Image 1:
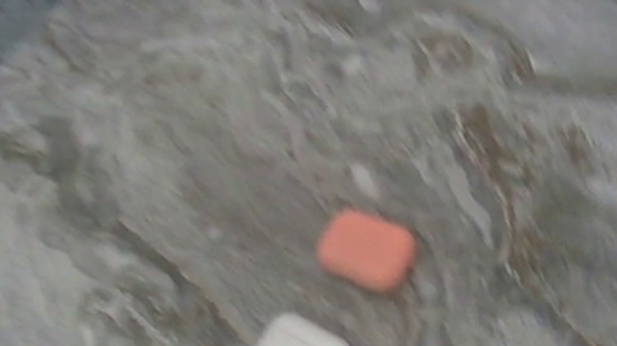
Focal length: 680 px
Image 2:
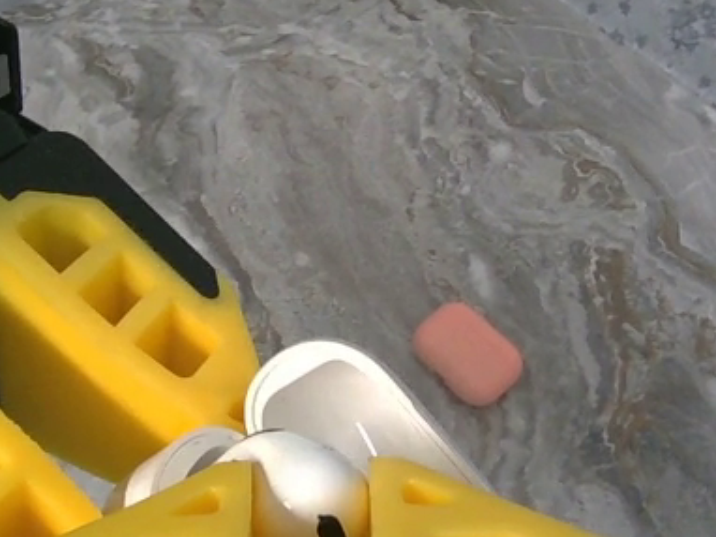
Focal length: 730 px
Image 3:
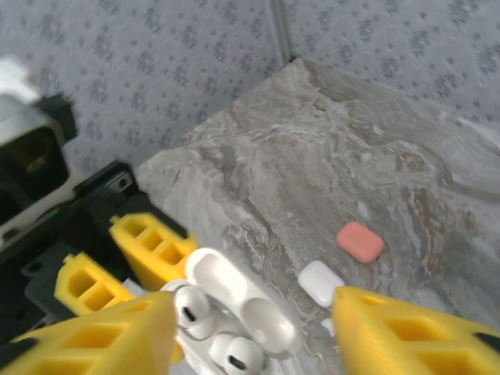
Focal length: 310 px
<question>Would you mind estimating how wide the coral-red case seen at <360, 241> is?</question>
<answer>Roughly 2.3 inches.</answer>
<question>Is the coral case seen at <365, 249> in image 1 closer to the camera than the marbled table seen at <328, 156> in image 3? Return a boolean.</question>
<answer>True</answer>
